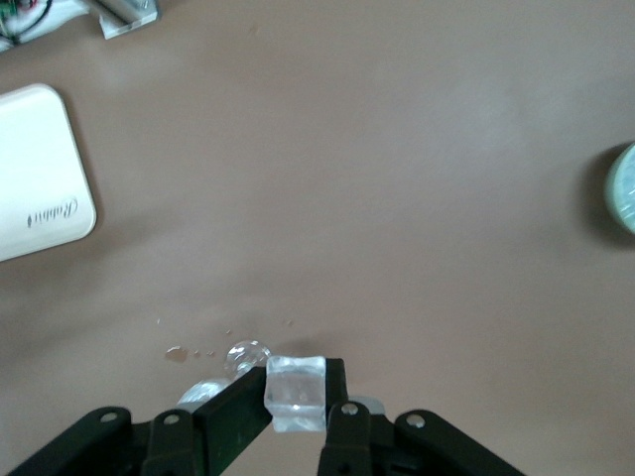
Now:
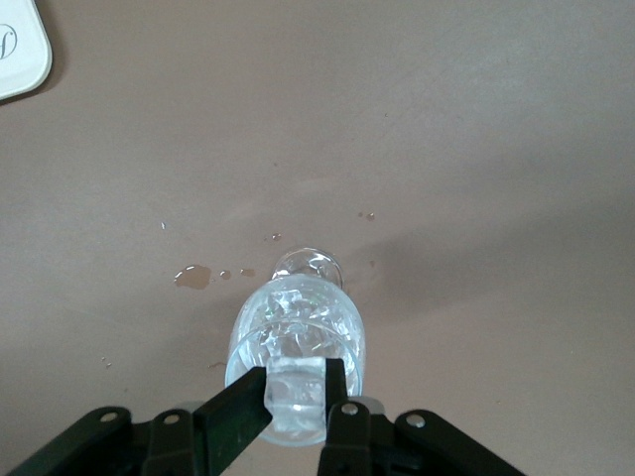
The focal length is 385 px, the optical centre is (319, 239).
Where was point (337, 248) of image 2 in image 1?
[269, 341]
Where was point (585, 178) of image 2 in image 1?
[439, 305]
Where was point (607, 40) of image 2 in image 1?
[450, 214]
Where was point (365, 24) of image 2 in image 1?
[287, 199]
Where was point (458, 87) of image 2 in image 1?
[349, 241]
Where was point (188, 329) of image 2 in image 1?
[172, 388]
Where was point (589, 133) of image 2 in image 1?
[441, 274]
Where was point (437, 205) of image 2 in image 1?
[335, 318]
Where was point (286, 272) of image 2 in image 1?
[235, 355]
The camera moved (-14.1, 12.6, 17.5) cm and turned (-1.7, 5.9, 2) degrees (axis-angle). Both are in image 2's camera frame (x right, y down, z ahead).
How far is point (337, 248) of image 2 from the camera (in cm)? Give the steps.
Same point in image 1: (269, 341)
Lens distortion: small
Corrected for the turn = (269, 341) rotated by (1.7, -5.9, -2) degrees = (232, 333)
Parallax in x = 232 − 337 = -105 px
Pixels from centre = 232 − 319 = -87 px
Depth = (focal length × move right − pixels from centre × move ahead) ÷ parallax = (385 × (-14.1) − (-87) × 17.5) ÷ (-105) = (-5428.5 − (-1522.5)) ÷ (-105) = -3906 ÷ (-105) = 37.2 cm
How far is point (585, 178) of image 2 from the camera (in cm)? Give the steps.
Same point in image 1: (439, 305)
Lens distortion: small
Corrected for the turn = (439, 305) rotated by (1.7, -5.9, -2) degrees = (398, 288)
Parallax in x = 398 − 585 = -187 px
Pixels from centre = 398 − 319 = 79 px
Depth = (focal length × move right − pixels from centre × move ahead) ÷ parallax = (385 × (-14.1) − 79 × 17.5) ÷ (-187) = (-5428.5 − 1382.5) ÷ (-187) = -6811 ÷ (-187) = 36.4 cm
